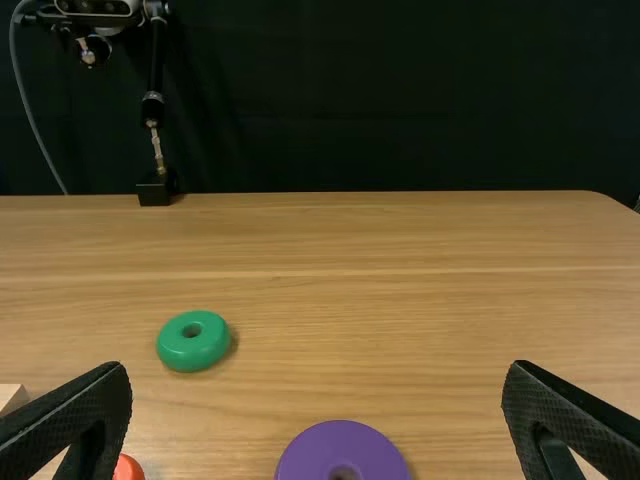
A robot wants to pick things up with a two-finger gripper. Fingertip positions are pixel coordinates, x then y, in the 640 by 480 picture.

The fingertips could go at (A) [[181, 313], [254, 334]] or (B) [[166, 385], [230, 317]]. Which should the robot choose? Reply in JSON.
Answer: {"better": "B", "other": "slips"}

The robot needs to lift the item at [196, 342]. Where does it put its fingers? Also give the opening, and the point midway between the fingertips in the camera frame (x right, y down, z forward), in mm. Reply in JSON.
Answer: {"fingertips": [[144, 360], [243, 333]], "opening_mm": 80, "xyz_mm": [-98, 87, 322]}

